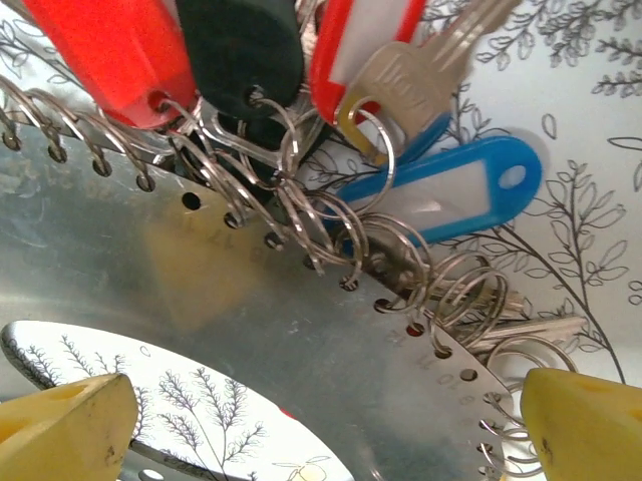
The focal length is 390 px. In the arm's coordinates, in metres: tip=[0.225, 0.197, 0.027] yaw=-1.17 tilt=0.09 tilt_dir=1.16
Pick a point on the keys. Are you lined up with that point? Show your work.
Keys: pixel (441, 195)
Spot straight below the gripper: (330, 362)
Gap right in the image ≈ 0.026 m
Gap up in the image ≈ 0.043 m
Image right, in the arm's axes = (cos(yaw), sin(yaw)) = (cos(-1.17), sin(-1.17)) = (0.390, -0.921)
Image up, in the arm's axes = (-sin(yaw), cos(yaw)) = (0.921, 0.390)
Move = gap right × image right + gap up × image up = 0.026 × (0.390, -0.921) + 0.043 × (0.921, 0.390) = (0.050, -0.007) m
Target = tip + move = (0.225, 0.197) + (0.050, -0.007) = (0.275, 0.190) m
Length of the move = √(0.050² + (-0.007)²) = 0.050 m
Lined up (within 0.02 m)? 0.050 ≥ 0.02, so no
